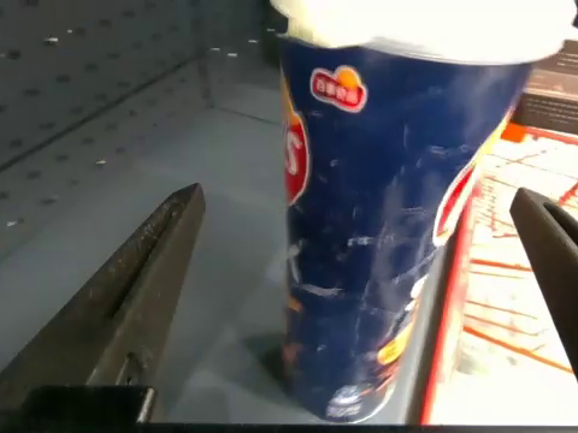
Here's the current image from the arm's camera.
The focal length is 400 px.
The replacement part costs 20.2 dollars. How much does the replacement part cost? The replacement part costs 20.2 dollars.
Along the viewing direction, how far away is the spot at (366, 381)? 0.168 meters
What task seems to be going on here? Grasping a container
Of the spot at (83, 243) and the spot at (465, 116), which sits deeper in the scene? the spot at (83, 243)
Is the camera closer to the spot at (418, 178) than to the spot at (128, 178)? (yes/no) yes
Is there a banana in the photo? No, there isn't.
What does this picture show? A tall dark blue snack container with a white top stands on a grey surface between two dark gripper fingers, with a perforated panel on the left and a red-edged, red-streaked white surface on the right.
